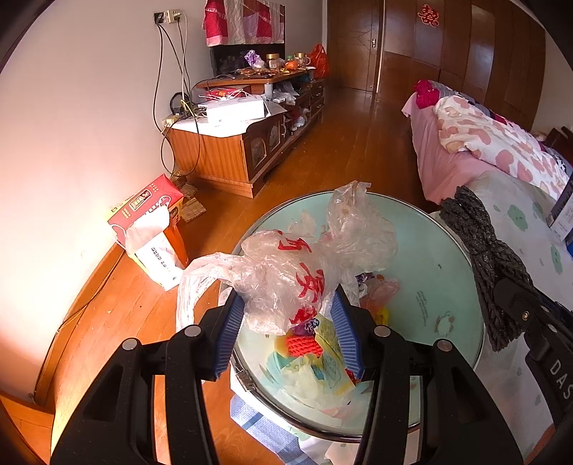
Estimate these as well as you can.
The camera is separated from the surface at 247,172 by 99.5cm.
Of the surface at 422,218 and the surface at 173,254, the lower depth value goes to the surface at 422,218.
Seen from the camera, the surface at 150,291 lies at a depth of 77.4cm.
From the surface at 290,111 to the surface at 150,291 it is 130.8cm.
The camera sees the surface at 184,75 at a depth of 85.2cm.
